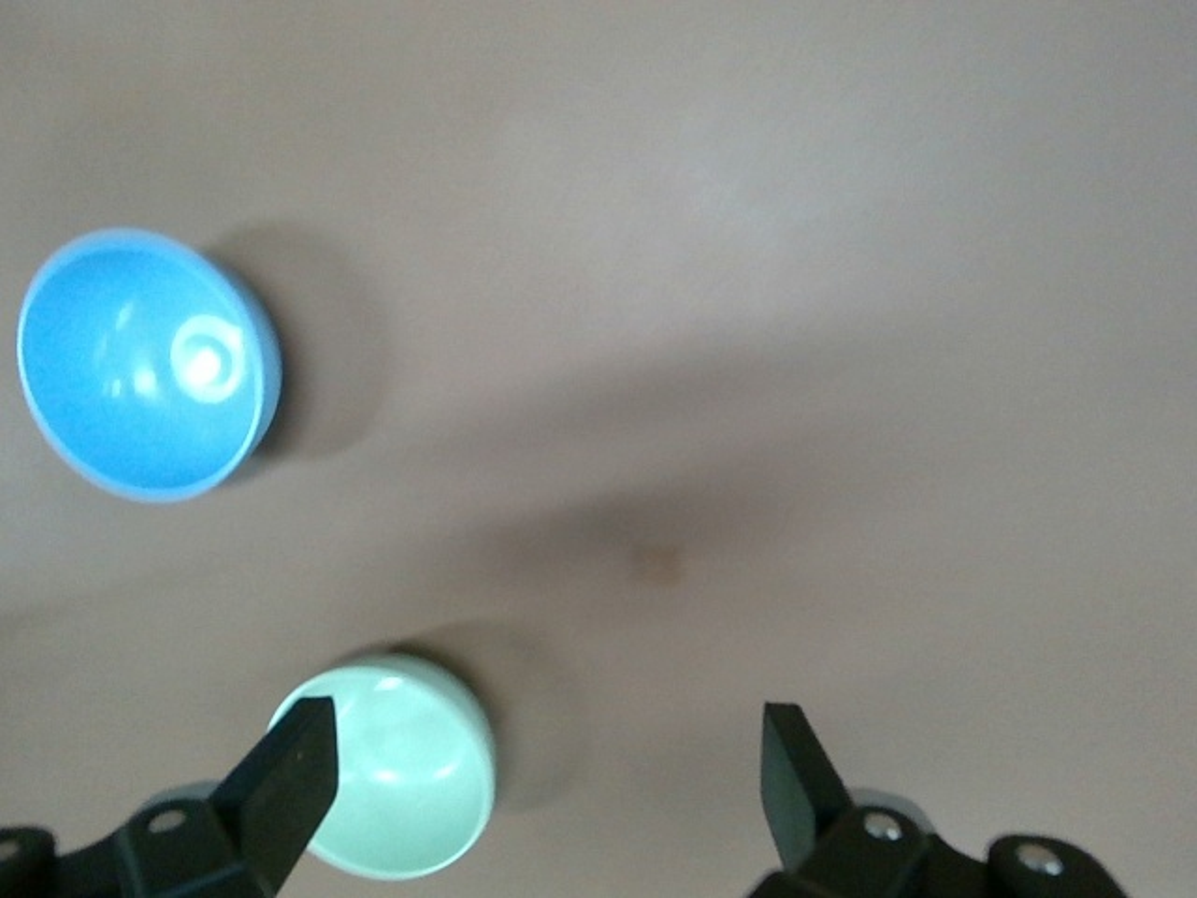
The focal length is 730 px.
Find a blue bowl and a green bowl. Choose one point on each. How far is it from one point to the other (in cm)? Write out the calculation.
Blue bowl: at (146, 350), depth ≈ 40.0 cm
Green bowl: at (408, 812), depth ≈ 43.4 cm
Difference in the image plane ≈ 30.6 cm
Depth difference = 43.4 − 40.0 = 3.4 cm
Straight-line distance = √(difference in the image plane² + depth difference²) = √(30.6² + 3.4²) = 30.8 cm
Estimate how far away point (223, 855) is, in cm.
9.8
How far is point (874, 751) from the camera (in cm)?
42.9
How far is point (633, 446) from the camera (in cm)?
40.4
